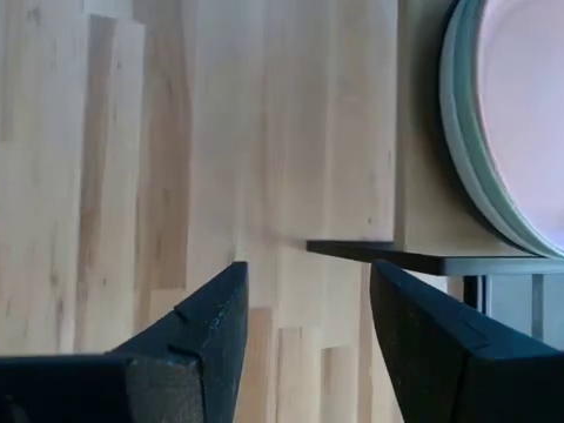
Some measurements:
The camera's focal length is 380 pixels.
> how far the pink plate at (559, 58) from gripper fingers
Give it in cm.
The gap between the jaw tips and the pink plate is about 25 centimetres.
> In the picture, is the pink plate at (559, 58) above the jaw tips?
Yes.
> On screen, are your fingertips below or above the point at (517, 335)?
The fingertips appear above the point at (517, 335) in the photo.
